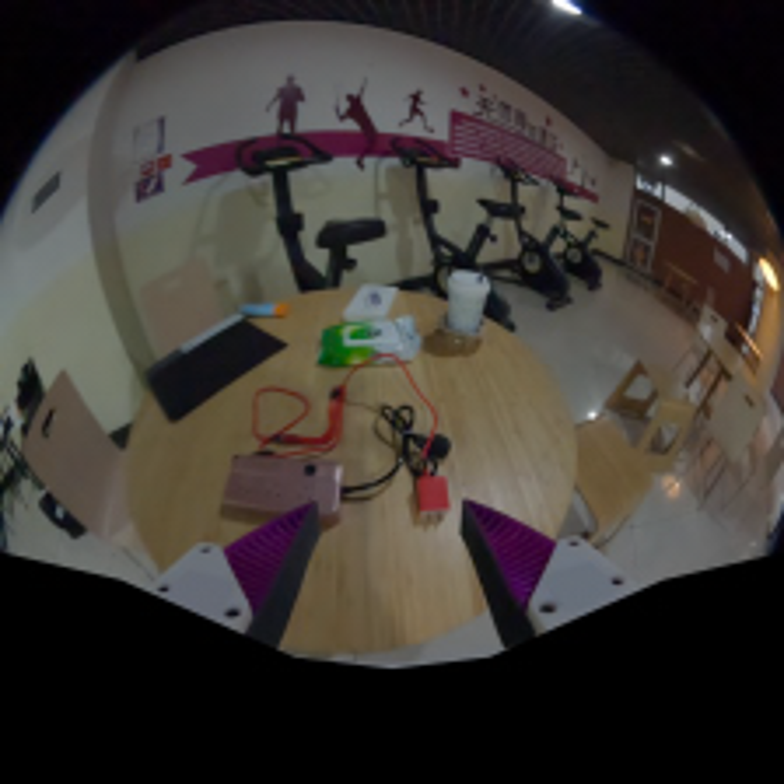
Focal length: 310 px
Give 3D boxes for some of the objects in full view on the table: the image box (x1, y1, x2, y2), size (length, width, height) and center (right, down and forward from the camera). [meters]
1. red charger: [416, 472, 452, 518]; [0.051, 0.038, 0.028]; [0.052, 0.136, 0.380] m

